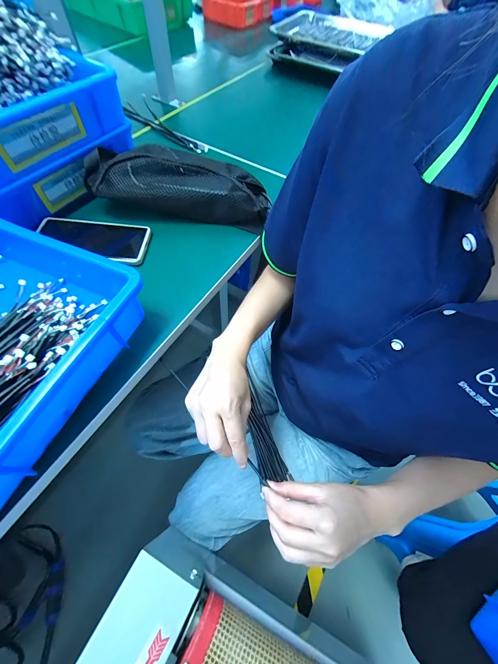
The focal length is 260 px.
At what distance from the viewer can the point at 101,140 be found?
0.425 metres

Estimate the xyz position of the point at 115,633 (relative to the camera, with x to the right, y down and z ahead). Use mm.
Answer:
(-150, 338, 286)

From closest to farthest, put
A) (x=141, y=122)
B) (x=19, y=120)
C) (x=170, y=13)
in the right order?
(x=19, y=120), (x=141, y=122), (x=170, y=13)

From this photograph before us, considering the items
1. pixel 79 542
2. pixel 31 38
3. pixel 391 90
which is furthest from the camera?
pixel 79 542

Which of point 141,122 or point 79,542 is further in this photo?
point 79,542

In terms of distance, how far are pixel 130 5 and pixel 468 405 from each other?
147.6 centimetres

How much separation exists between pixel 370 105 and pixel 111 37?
1.143 metres

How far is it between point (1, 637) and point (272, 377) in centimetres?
93.4

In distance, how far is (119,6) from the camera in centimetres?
85.6

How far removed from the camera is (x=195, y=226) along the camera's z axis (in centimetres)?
44.5

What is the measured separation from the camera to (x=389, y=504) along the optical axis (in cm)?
26.4

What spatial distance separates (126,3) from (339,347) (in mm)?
1388

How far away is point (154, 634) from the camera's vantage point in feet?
0.941

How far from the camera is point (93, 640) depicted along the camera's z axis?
282 mm

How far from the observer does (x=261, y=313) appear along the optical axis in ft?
1.166

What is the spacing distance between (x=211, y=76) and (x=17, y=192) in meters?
0.844

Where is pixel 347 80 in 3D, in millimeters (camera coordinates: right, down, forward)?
(77, -196, 204)

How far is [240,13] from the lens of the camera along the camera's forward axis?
37.99 inches

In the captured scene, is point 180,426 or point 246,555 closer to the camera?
point 180,426

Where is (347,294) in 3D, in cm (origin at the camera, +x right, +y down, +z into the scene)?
(9.6, -3.7, 25.5)

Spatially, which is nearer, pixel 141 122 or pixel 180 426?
pixel 180 426

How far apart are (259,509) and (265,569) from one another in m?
0.534

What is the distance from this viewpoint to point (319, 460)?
453mm
